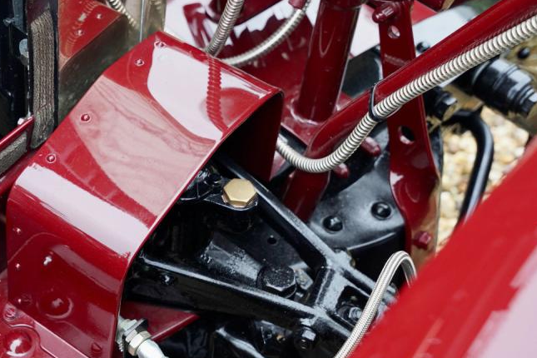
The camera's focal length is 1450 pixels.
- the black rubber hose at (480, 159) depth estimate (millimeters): 1161
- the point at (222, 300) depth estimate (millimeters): 982
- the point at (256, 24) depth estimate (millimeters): 1238
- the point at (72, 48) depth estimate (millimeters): 1018
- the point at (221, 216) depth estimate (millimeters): 990
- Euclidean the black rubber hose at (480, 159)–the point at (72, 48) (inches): 14.3
